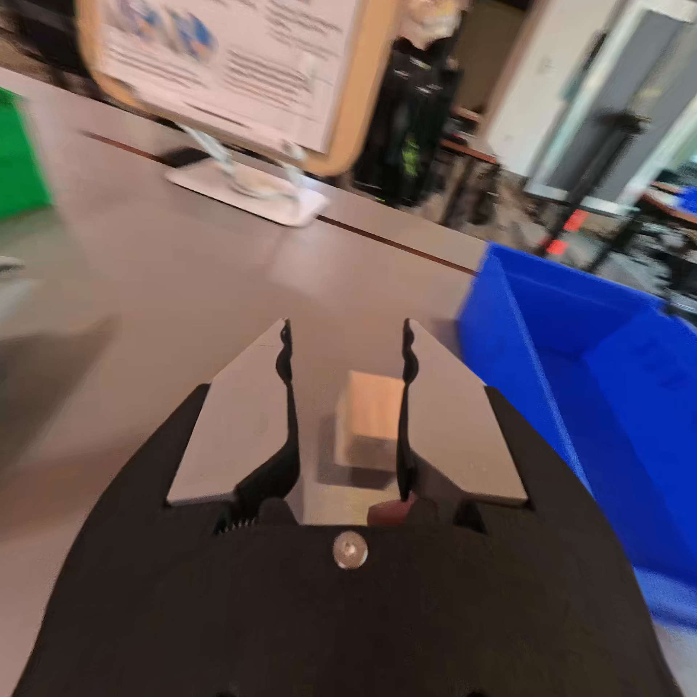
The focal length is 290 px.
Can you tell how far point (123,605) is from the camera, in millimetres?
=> 46 millimetres
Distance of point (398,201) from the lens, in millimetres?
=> 1799 millimetres
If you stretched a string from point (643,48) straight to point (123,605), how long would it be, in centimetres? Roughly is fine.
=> 90 centimetres
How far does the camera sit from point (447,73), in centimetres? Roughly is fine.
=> 143 centimetres
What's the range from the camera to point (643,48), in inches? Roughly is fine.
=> 20 inches
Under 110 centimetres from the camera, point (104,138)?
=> yes
